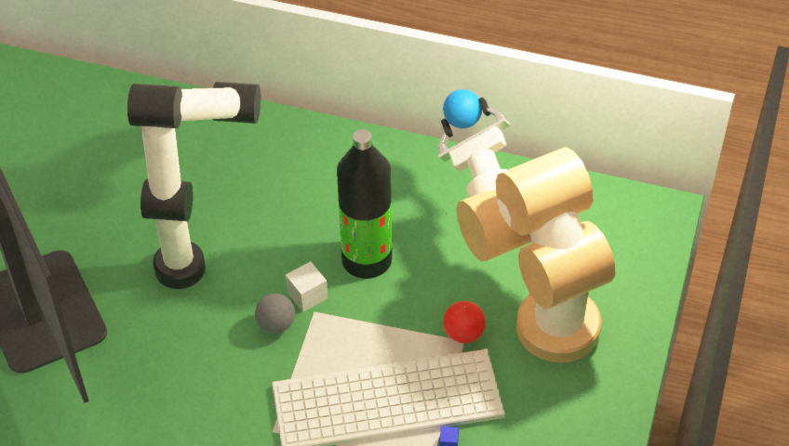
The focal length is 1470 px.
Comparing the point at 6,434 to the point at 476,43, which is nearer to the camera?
the point at 6,434

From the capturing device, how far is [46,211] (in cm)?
263.8

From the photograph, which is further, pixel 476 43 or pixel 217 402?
pixel 476 43

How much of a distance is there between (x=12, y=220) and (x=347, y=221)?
539mm

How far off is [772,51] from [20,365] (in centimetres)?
234.1

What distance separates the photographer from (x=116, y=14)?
2802 millimetres

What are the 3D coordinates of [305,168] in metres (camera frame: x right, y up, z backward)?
(-0.163, 0.100, -2.700)

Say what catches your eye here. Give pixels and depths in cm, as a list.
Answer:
- bottle [365,208]: 239.1 cm
- keyboard [387,400]: 235.6 cm

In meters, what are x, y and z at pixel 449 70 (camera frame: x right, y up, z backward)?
(0.100, 0.276, -2.647)

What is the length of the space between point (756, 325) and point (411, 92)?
1126 millimetres

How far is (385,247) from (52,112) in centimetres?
75.0

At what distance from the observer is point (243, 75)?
111.22 inches

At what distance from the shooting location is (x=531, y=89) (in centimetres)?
262.3

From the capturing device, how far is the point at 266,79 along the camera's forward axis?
9.229ft

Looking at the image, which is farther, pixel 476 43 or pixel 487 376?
pixel 476 43

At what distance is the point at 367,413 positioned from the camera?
7.680ft

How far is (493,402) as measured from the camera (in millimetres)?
2348

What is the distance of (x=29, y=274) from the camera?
2366 mm
